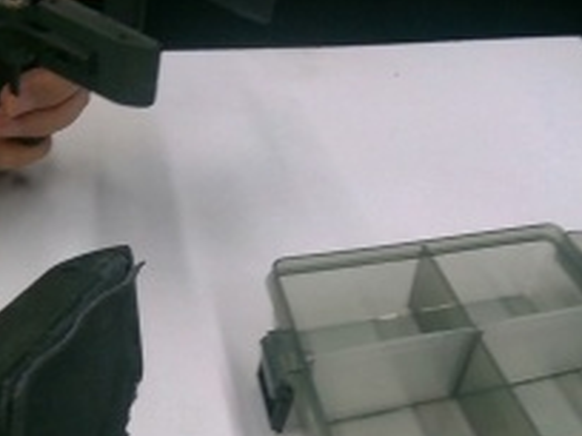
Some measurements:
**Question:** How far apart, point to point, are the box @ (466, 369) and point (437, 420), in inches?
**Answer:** 1.0 inches

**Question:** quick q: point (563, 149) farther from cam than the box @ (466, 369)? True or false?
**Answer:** True

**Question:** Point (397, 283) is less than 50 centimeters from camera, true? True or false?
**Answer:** True

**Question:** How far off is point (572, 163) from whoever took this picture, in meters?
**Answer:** 0.385 meters

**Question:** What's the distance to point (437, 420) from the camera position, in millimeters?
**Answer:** 233 millimeters

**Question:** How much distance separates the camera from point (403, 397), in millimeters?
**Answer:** 233 millimeters

